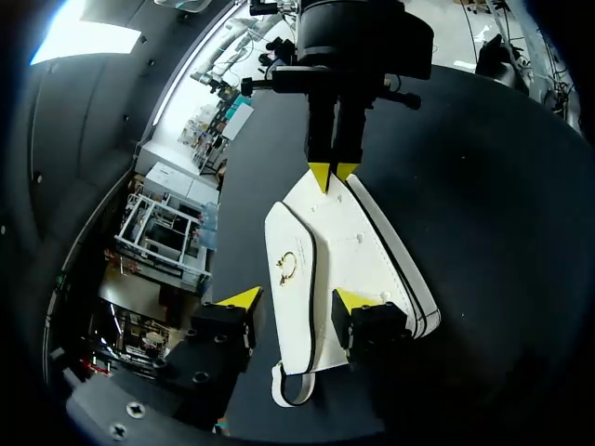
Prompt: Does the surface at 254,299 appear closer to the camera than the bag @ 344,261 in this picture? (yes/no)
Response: Yes

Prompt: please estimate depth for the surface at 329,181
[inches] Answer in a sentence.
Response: The surface at 329,181 sits 7.1 in from the camera.

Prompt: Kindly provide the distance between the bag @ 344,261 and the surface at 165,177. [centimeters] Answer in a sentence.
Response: A straight line from the bag @ 344,261 to the surface at 165,177 would be 529.1 cm long.

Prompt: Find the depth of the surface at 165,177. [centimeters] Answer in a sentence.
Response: The depth of the surface at 165,177 is 405.9 cm.

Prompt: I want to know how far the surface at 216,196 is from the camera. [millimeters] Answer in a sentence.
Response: Seen from the camera, the surface at 216,196 lies at a depth of 4860 mm.

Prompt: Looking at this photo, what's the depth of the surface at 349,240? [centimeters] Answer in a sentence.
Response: In this image, the depth of the surface at 349,240 is roughly 14.0 cm.

